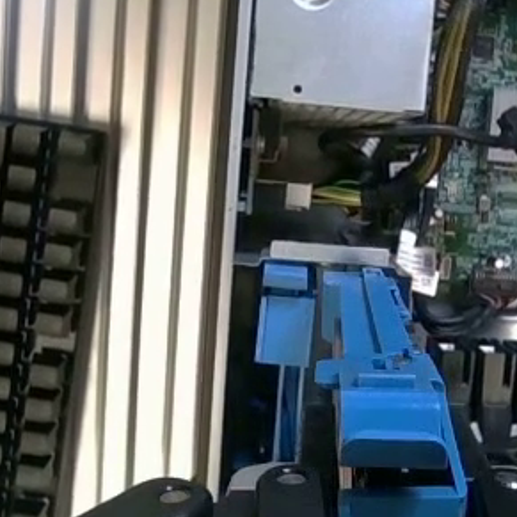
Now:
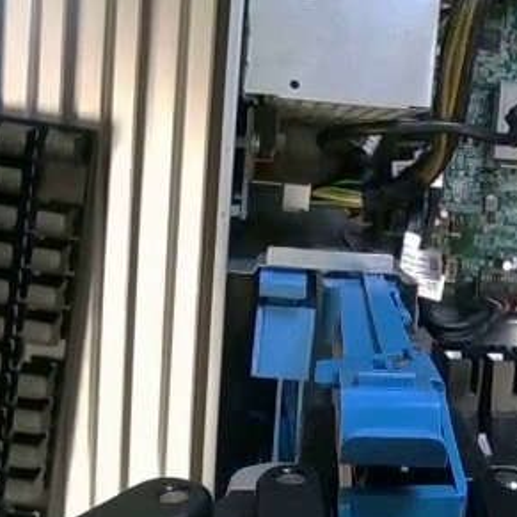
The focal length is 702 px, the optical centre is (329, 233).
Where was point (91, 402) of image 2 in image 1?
[99, 392]
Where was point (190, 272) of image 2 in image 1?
[196, 268]
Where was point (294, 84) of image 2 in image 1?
[297, 89]
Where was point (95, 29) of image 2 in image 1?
[105, 34]
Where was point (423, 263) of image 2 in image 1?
[418, 260]
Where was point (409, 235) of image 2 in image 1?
[405, 233]
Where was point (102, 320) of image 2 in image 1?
[110, 312]
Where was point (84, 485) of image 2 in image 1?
[91, 474]
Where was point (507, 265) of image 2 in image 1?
[499, 263]
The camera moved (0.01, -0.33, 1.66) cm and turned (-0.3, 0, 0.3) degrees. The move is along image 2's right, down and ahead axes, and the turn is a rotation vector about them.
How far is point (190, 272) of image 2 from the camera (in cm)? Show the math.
Same point in image 1: (196, 268)
Lens distortion: small
Corrected for the turn = (196, 268) rotated by (0.3, 0, -0.3) degrees = (196, 265)
Disparity in y = 265 - 272 = -7 px, too small to triangulate
Estimated depth ~ 39.9 cm
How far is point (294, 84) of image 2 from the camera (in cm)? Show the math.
Same point in image 1: (297, 89)
Lens distortion: small
Corrected for the turn = (297, 89) rotated by (0.3, 0, -0.3) degrees = (296, 85)
Disparity in x = 296 - 294 = 2 px, too small to triangulate
Estimated depth ~ 22.9 cm
